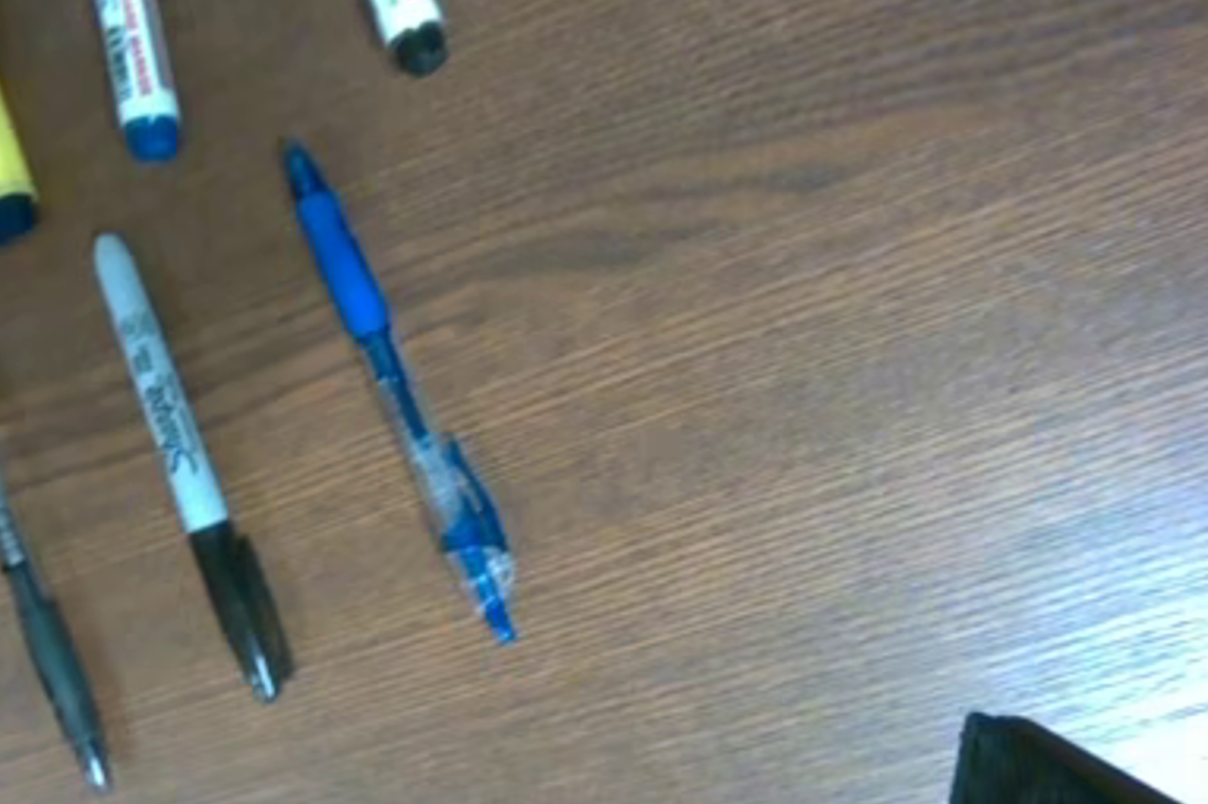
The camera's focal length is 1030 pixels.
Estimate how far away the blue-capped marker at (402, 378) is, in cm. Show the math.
Actual size ~ 14.4 cm
Opposite edges: (300, 146), (517, 636)
Size in the image = sqrt((517 - 300)**2 + (636 - 146)**2) = 536 px
Distance from the camera = focal length * actual size / size in the image = 1030 * 14.4 / 536 = 27.7 cm
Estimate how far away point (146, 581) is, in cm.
29.5
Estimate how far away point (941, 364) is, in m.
0.253
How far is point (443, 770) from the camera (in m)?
0.279
